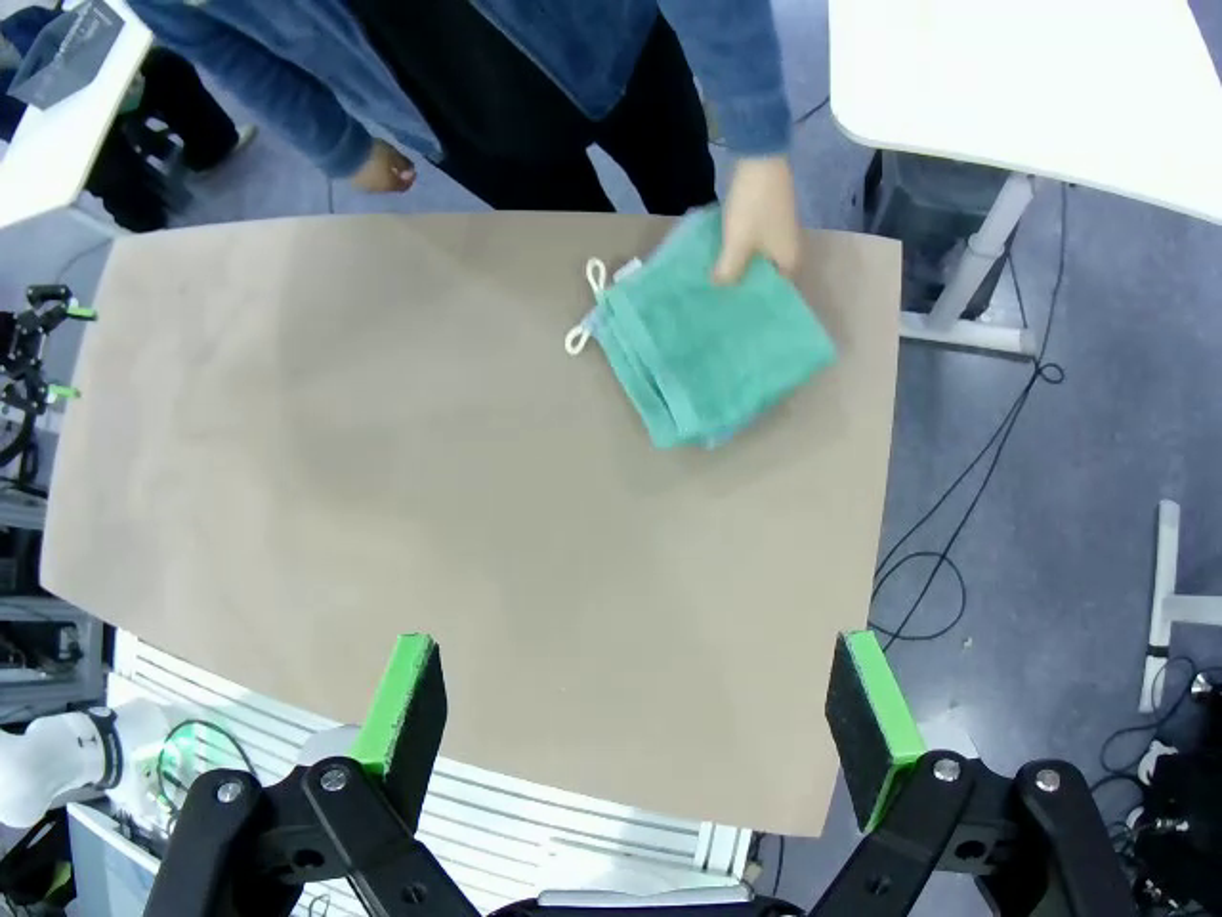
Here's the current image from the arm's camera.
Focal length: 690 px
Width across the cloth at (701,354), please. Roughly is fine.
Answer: 0.18 meters
